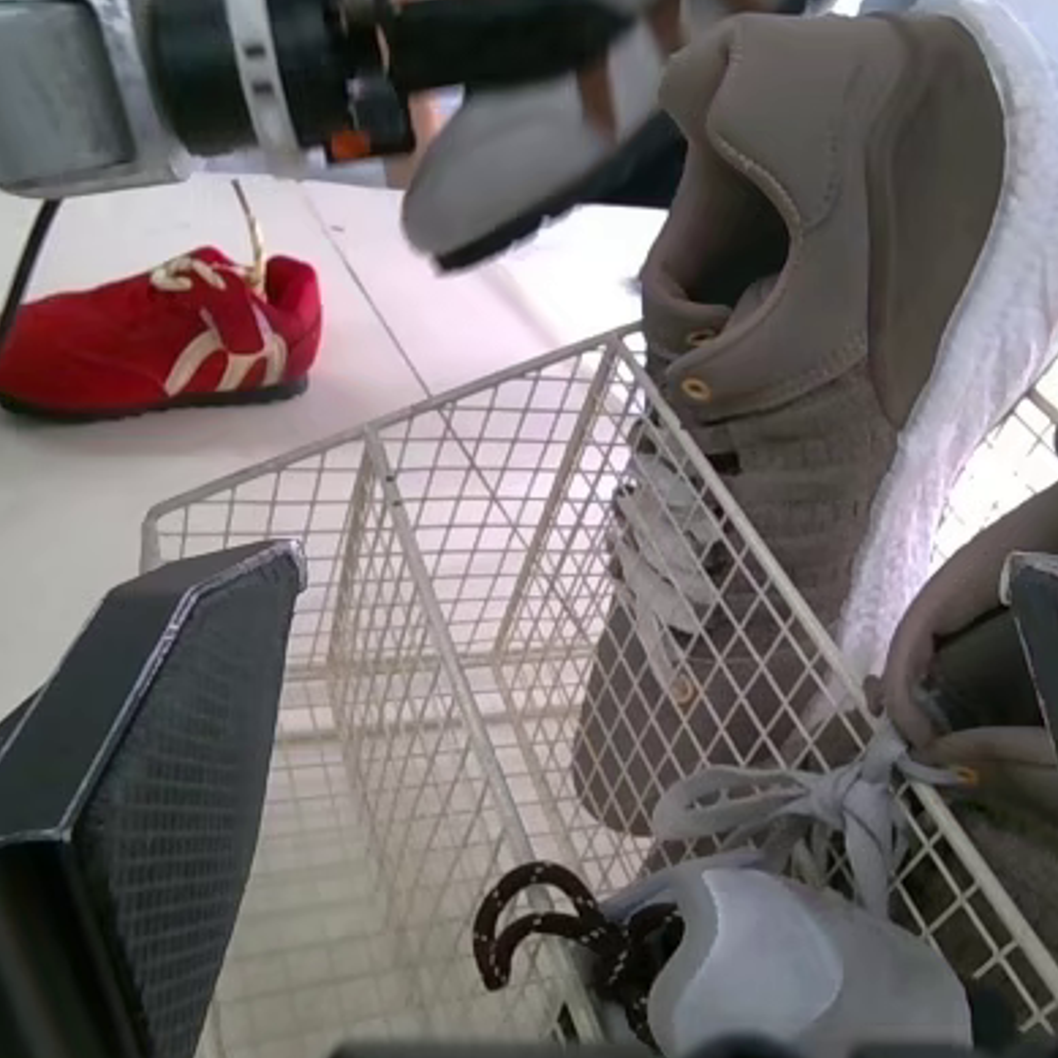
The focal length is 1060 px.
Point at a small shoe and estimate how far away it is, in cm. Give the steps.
Location: (186, 333)
Endpoints: (145, 274), (159, 409)
Size in the image = √((159 - 145)² + (409 - 274)²) = 136 px
Physical size ≈ 6.4 cm
Distance from the camera = focal length · physical size / size in the image = 1060 · 6.4 / 136 = 49.9 cm
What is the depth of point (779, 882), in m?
0.176
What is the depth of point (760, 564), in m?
0.264
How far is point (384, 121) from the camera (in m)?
0.297
